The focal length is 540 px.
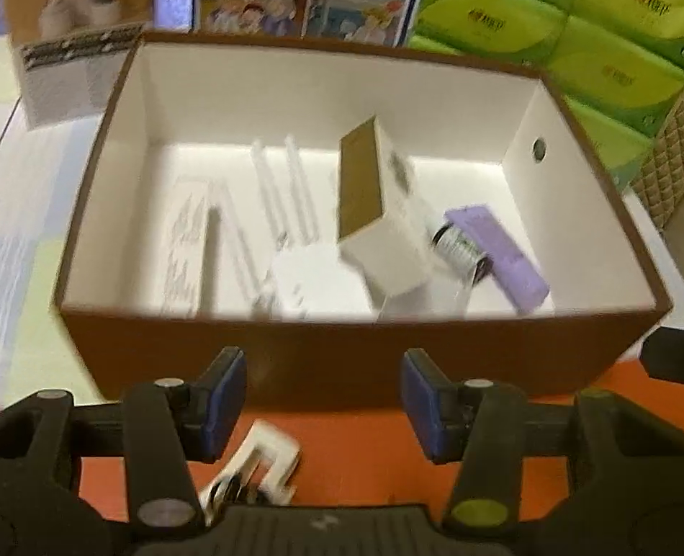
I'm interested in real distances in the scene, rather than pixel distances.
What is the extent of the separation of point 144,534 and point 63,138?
0.467 meters

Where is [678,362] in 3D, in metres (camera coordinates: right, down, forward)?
(0.123, 0.034, 0.168)

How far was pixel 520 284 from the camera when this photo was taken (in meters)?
0.403

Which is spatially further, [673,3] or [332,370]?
[673,3]

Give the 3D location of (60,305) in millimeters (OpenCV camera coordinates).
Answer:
(-127, 14, 220)

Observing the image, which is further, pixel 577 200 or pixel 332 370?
pixel 577 200

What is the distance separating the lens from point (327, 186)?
45.7cm

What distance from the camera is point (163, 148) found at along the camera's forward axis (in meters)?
0.446

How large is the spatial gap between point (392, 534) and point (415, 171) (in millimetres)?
448

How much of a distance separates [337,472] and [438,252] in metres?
0.197

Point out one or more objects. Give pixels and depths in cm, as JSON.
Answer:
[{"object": "brown box", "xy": [359, 359], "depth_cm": 27.4}, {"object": "small dropper bottle", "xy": [455, 243], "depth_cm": 41.8}, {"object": "purple tube", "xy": [503, 256], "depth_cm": 41.9}, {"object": "white-and-gold carton", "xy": [372, 205], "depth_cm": 33.4}, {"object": "small photo-printed box", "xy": [79, 1], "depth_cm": 35.7}, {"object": "flat white box", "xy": [188, 240], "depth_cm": 39.8}]

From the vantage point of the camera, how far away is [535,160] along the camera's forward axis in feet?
1.469

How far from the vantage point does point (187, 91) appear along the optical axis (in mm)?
405

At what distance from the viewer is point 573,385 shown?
14.32 inches

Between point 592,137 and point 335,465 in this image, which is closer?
point 335,465

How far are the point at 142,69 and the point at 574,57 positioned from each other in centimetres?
37.7

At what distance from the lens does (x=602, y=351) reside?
0.316m

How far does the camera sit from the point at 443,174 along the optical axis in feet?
1.607
